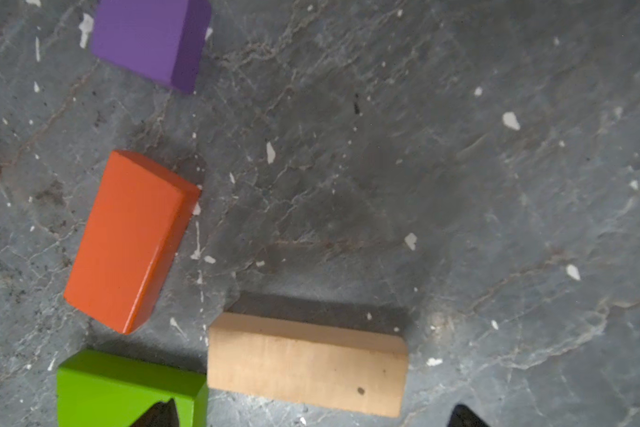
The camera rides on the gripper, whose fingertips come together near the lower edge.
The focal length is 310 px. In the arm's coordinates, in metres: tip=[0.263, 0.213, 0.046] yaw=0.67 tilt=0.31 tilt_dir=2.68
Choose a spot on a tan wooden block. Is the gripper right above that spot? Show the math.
Tan wooden block: at (282, 360)
Spot straight below the gripper: (316, 370)
Error right in the picture ≈ -0.014 m
Error up in the picture ≈ 0.003 m
Picture right, in the arm's axes = (cos(yaw), sin(yaw)) = (cos(0.67), sin(0.67)) = (0.784, 0.621)
Picture up, in the arm's axes = (-sin(yaw), cos(yaw)) = (-0.621, 0.784)
Move = error right * picture right + error up * picture up = -0.014 * (0.784, 0.621) + 0.003 * (-0.621, 0.784) = (-0.013, -0.006) m
New position = tip + move = (0.263, 0.213) + (-0.013, -0.006) = (0.250, 0.207) m
Length of the move = sqrt((-0.013)^2 + (-0.006)^2) = 0.014 m
Lined up (within 0.02 m)? 0.014 < 0.02, so yes
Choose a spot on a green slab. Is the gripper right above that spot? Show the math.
Green slab: at (108, 387)
Spot straight below the gripper: (316, 370)
Error right in the picture ≈ -0.086 m
Error up in the picture ≈ -0.011 m
Picture right, in the arm's axes = (cos(yaw), sin(yaw)) = (cos(0.67), sin(0.67)) = (0.784, 0.621)
Picture up, in the arm's axes = (-sin(yaw), cos(yaw)) = (-0.621, 0.784)
Move = error right * picture right + error up * picture up = -0.086 * (0.784, 0.621) + (-0.011) * (-0.621, 0.784) = (-0.061, -0.062) m
New position = tip + move = (0.263, 0.213) + (-0.061, -0.062) = (0.202, 0.151) m
Length of the move = sqrt((-0.061)^2 + (-0.062)^2) = 0.087 m
Lined up (within 0.02 m)? 0.087 >= 0.02, so no
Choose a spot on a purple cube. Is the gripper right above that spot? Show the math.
Purple cube: at (154, 12)
Spot straight below the gripper: (316, 370)
Error right in the picture ≈ -0.050 m
Error up in the picture ≈ 0.115 m
Picture right, in the arm's axes = (cos(yaw), sin(yaw)) = (cos(0.67), sin(0.67)) = (0.784, 0.621)
Picture up, in the arm's axes = (-sin(yaw), cos(yaw)) = (-0.621, 0.784)
Move = error right * picture right + error up * picture up = -0.050 * (0.784, 0.621) + 0.115 * (-0.621, 0.784) = (-0.111, 0.059) m
New position = tip + move = (0.263, 0.213) + (-0.111, 0.059) = (0.152, 0.272) m
Length of the move = sqrt((-0.111)^2 + 0.059^2) = 0.126 m
Lined up (within 0.02 m)? 0.126 >= 0.02, so no
